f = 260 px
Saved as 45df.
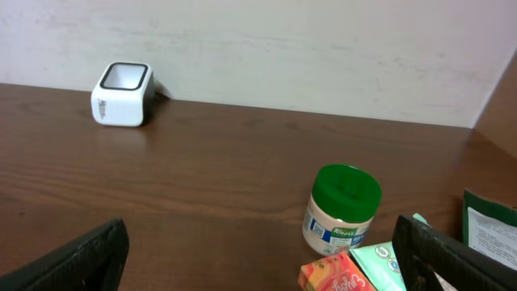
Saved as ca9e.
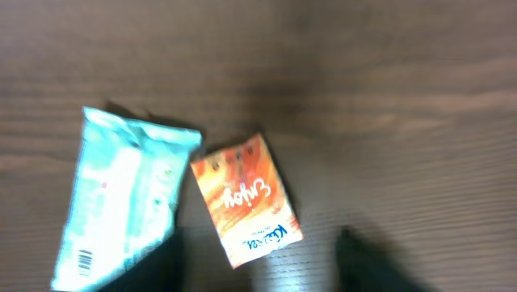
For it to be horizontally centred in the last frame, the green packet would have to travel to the right.
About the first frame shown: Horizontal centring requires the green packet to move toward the left.
